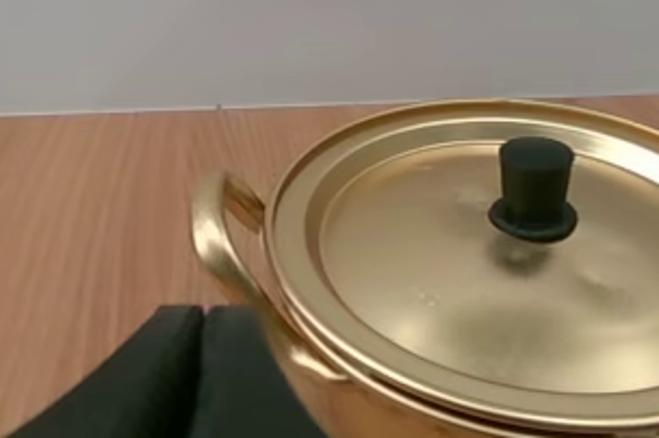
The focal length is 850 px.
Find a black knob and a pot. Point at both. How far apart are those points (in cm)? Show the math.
Black knob: pixel (532, 209), depth ≈ 25.9 cm
Pot: pixel (527, 304), depth ≈ 24.0 cm
Difference across the image ≈ 2.6 cm
Depth difference = 25.9 − 24.0 = 1.9 cm
Total distance = √(difference across the image² + depth difference²) = √(2.6² + 1.9²) = 3.2 cm
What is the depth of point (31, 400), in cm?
30.3
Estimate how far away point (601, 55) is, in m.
0.505
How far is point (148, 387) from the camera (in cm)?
9.5
